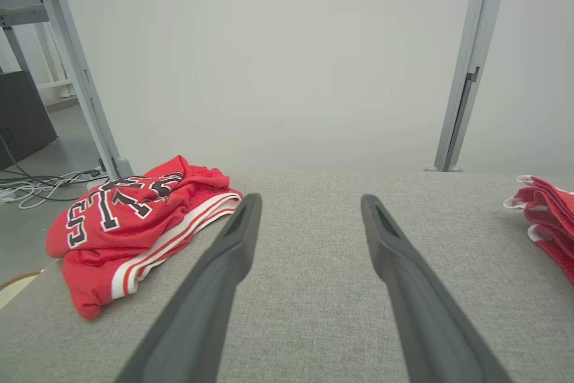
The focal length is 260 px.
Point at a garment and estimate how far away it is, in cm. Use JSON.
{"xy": [134, 219], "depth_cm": 23.8}
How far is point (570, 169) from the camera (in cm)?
68.9
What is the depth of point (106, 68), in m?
0.668
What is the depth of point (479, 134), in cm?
67.2
